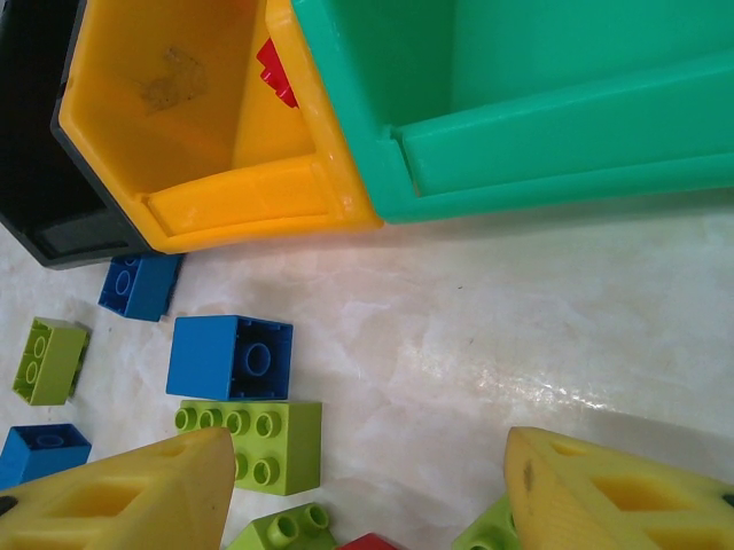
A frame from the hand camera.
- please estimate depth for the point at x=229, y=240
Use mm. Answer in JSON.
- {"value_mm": 183}
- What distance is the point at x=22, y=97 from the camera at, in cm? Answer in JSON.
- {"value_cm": 26.2}
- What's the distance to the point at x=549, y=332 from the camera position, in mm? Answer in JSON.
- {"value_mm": 137}
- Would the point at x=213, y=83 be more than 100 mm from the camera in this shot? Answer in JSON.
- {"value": true}
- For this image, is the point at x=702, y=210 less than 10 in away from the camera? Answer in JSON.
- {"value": true}
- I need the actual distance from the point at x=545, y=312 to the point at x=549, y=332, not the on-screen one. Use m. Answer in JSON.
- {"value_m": 0.007}
